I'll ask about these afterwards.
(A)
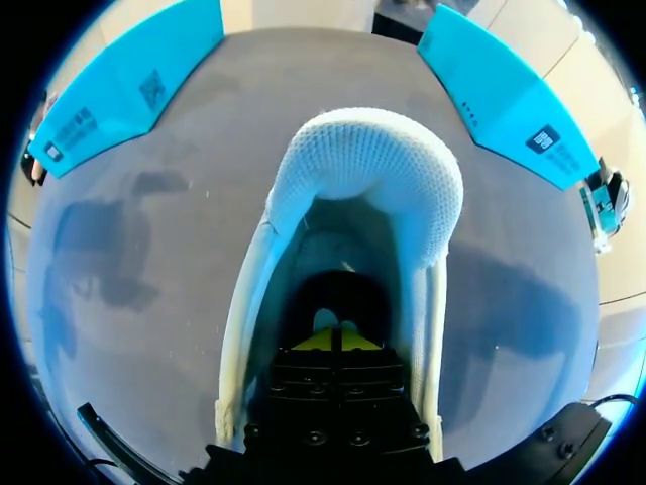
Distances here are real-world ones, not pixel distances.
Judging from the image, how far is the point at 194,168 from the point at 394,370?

20.5 centimetres

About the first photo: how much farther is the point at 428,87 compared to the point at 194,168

8.4 centimetres

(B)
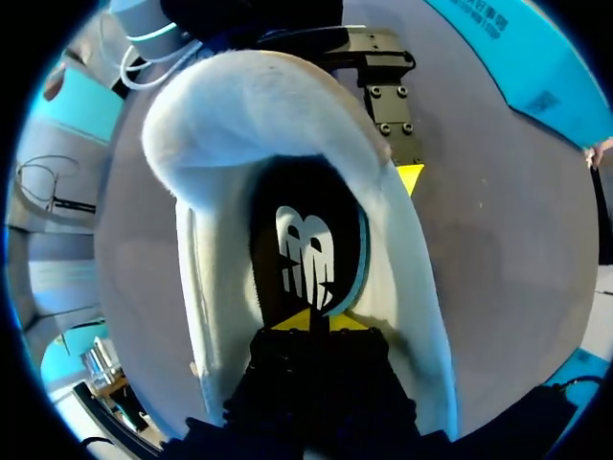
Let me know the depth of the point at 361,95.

13.6 centimetres

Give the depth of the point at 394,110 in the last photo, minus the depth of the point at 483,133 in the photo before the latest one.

-11.7 centimetres

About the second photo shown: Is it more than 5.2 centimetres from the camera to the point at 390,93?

Yes

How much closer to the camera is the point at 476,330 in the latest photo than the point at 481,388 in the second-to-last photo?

2.2 centimetres

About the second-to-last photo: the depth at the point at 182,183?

14.3 centimetres

